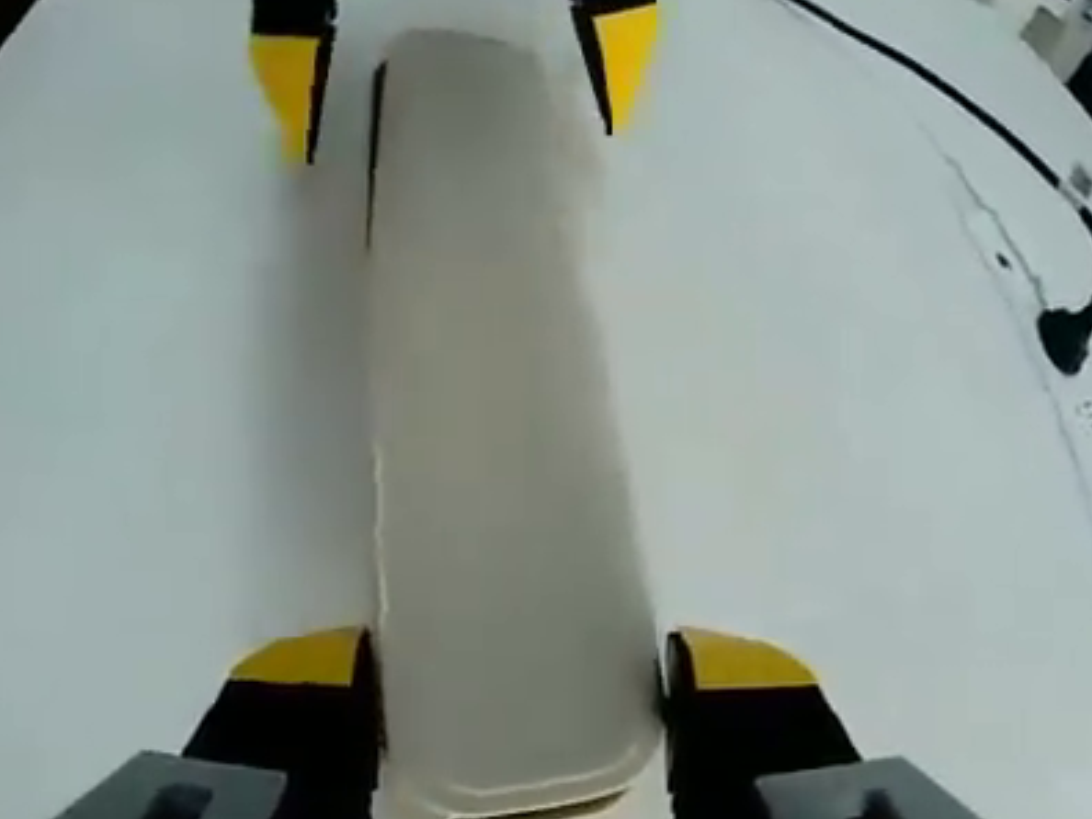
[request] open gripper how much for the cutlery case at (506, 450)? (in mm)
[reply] 52 mm
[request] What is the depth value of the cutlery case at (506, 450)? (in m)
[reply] 0.120 m
